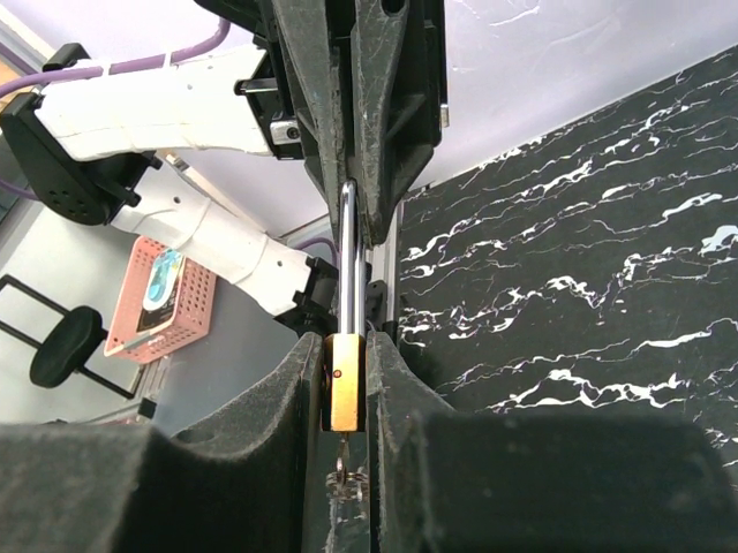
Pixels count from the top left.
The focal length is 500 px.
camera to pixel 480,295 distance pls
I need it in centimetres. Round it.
59
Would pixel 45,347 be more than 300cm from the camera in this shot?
No.
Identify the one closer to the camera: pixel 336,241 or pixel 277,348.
pixel 336,241
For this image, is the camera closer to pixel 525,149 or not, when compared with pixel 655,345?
No.
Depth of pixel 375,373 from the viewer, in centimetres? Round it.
10
